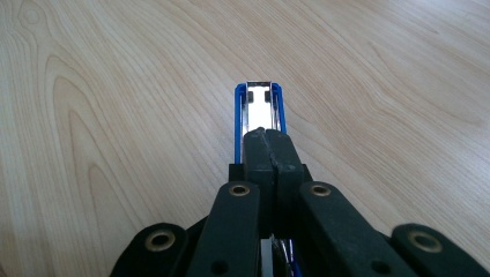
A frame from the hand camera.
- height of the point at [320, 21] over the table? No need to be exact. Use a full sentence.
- Relative to the table, the height of the point at [320, 21] is 0 mm.
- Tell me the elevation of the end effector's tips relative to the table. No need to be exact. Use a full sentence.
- To bring its tips level with the table, the hand must descend 39 mm.
